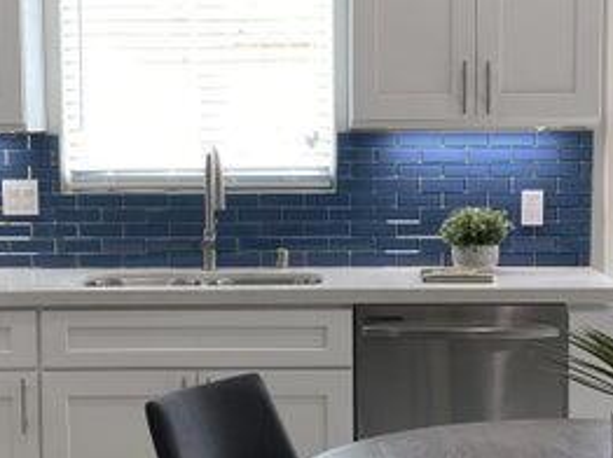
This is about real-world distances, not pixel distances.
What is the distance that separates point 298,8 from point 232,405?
6.93ft

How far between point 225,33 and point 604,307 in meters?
1.49

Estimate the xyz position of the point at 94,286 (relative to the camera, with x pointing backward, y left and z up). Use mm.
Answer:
(-4363, 600, -163)

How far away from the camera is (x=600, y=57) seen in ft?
14.8

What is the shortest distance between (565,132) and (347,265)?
80cm

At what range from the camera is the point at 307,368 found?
14.1ft

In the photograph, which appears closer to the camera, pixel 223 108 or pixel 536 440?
pixel 536 440

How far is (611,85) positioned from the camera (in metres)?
4.77

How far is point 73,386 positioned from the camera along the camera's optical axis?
170 inches

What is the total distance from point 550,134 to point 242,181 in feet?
3.20

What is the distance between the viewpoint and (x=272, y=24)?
486 centimetres

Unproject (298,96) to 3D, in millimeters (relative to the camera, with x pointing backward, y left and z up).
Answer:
(-4874, 26, 416)

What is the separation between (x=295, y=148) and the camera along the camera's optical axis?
192 inches

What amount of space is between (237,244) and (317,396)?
770mm

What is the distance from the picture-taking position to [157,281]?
15.3 ft

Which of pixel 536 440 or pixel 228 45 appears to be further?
pixel 228 45

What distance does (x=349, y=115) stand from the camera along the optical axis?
185 inches

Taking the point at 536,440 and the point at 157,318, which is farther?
the point at 157,318

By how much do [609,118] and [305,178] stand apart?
0.97 meters

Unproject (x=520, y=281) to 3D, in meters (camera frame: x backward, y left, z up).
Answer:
(-4.40, -0.61, -0.15)

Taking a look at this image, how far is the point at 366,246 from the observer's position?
16.0ft
